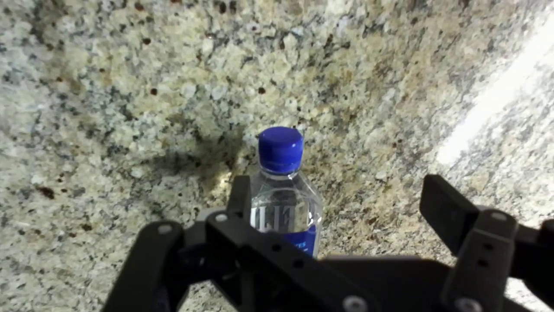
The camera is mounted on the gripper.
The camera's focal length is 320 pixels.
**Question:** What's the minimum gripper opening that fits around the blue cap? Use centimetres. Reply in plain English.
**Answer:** Close to 2.9 centimetres.

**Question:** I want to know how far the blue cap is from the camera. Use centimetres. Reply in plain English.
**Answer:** 20.5 centimetres or so.

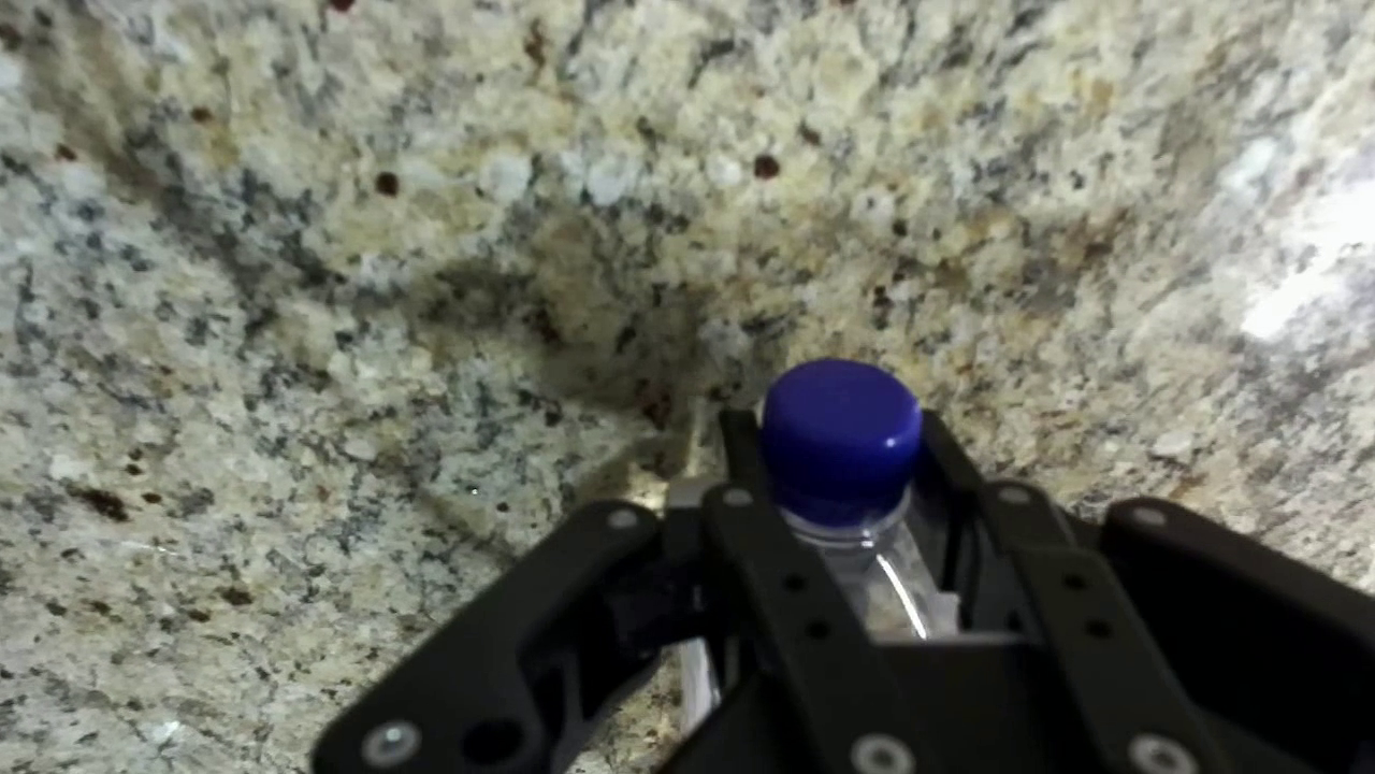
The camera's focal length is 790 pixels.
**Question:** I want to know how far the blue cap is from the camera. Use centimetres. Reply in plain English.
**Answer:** 14.5 centimetres or so.

